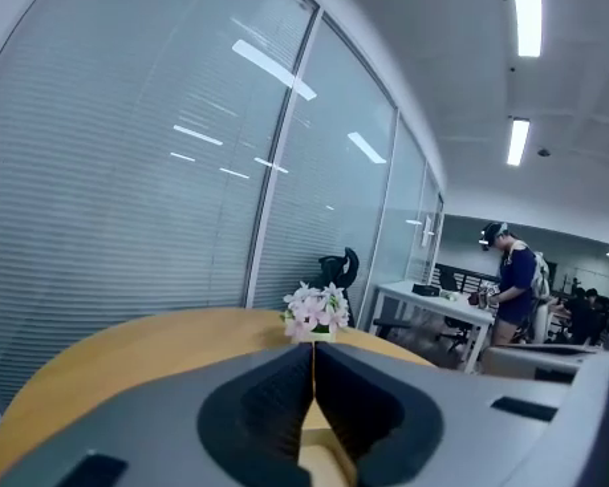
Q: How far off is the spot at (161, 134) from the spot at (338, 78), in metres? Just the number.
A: 1.007
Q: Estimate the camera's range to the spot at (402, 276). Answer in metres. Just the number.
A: 2.290
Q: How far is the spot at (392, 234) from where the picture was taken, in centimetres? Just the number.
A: 180.9
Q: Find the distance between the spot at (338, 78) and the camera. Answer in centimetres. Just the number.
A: 97.6
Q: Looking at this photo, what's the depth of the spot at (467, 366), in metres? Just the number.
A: 1.108
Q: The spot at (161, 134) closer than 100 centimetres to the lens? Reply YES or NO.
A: YES
